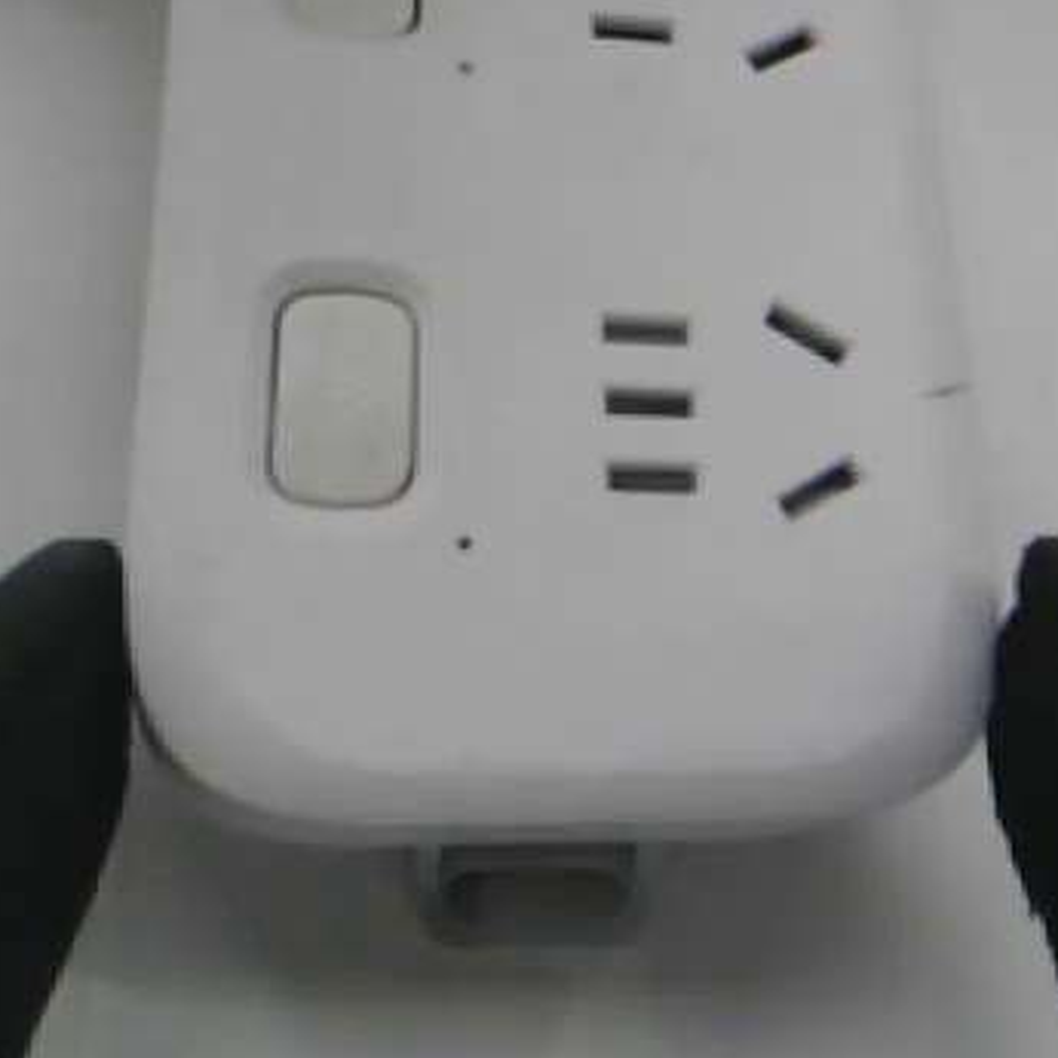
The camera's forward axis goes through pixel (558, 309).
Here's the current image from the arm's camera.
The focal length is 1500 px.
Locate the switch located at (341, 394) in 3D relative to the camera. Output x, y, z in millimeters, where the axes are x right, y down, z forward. (-16, 6, 108)
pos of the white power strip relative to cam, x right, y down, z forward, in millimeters (0, 14, 107)
